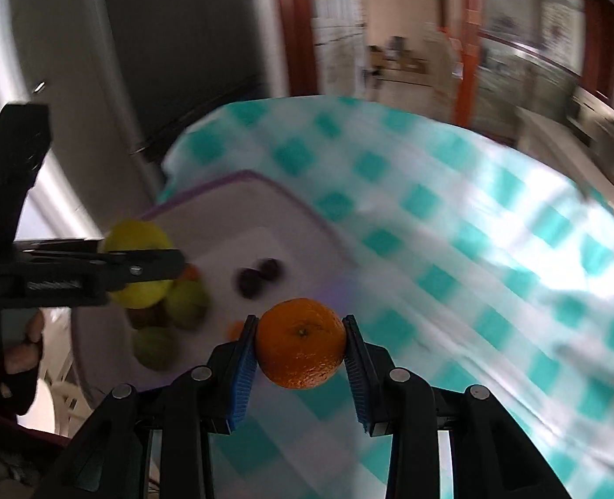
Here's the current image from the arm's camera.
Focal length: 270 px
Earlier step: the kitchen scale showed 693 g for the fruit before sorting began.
Operator: Estimate the real-world distance between the spot near (194, 54) and the yellow fruit near (135, 238).
Robot: 73.0 cm
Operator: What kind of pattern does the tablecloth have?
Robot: It has a checked pattern in teal and white.
Operator: I'd like to know the distance between the point at (297, 134) and the point at (270, 463).
Robot: 46.4 cm
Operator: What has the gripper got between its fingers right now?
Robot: It's holding a round orange fruit that looks like a mandarin or small orange.
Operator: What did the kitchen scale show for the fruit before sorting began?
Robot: 693 g
Operator: I'm checking: the point at (285, 199) further than 50 cm from the camera? Answer yes or no.
Robot: no
Operator: i need the depth for the spot near (194, 54)
Robot: 58.1 cm
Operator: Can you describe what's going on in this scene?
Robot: A black gripper holds an orange fruit up over a table covered with a checked cloth. Behind it is a pale bowl with a purple rim and several fruits in it, while another black gripper on the left holds something yellow. The room in the background is blurry, with a dark panel and some reddish-brown wooden frames.
